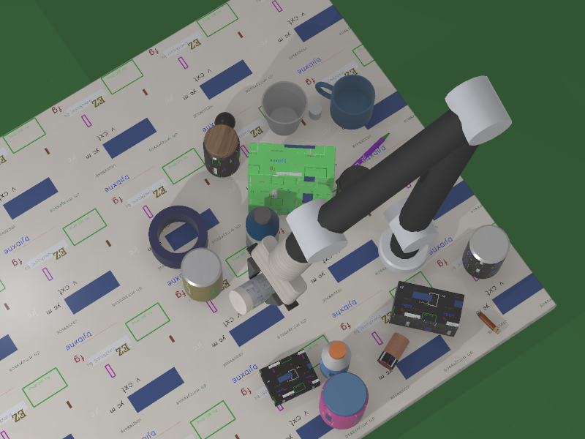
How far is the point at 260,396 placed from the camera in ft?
9.241

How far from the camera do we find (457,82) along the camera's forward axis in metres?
3.948

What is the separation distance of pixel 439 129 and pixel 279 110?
2.351ft

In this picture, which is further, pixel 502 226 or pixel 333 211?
pixel 502 226

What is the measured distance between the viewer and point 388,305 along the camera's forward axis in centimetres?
287.5

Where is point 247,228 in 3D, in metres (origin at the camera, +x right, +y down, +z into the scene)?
(-0.081, 0.016, 2.795)

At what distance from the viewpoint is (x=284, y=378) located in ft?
9.189

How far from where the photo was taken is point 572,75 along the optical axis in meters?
3.960

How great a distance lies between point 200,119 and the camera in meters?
2.980

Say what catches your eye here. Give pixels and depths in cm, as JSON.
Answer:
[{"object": "plug", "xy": [488, 323], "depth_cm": 285.7}]

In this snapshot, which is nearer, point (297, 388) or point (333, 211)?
point (333, 211)

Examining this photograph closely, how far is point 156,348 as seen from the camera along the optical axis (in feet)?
9.318

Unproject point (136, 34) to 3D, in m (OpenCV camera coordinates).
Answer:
(-0.400, -0.475, 3.970)

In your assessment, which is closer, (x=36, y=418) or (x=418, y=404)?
(x=36, y=418)

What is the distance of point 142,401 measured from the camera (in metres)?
2.809

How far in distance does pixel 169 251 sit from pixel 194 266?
13.7cm

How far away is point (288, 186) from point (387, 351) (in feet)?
1.160

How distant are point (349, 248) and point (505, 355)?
95.8 centimetres
